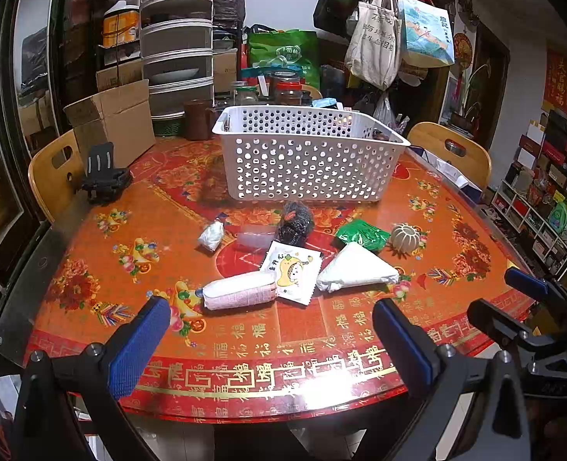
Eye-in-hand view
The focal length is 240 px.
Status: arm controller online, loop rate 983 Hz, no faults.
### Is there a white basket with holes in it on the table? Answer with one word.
Yes

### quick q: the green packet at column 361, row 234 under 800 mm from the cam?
Yep.

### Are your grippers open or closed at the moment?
They are open.

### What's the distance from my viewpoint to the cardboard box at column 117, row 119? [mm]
397

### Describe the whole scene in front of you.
A round table with a shiny orange-red floral covering holds a white perforated basket and a loose group of small items, including a cartoon-printed packet, a green wrapper and a pinkish bundle. Robot arms with blue-padded grippers reach in from the front. Behind the table are chairs, cardboard boxes, hanging bags and other household clutter.

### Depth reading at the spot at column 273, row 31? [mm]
941

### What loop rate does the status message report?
983 Hz

